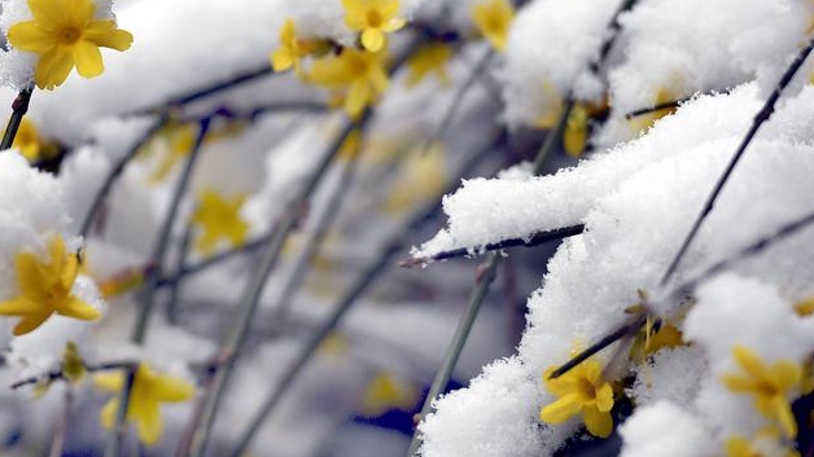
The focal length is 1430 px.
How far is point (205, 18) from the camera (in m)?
0.405
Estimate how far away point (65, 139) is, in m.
0.362
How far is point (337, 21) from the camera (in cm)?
36.0
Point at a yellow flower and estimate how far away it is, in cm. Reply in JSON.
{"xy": [66, 34], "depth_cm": 29.5}
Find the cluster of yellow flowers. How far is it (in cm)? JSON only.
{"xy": [372, 44], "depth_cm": 34.1}
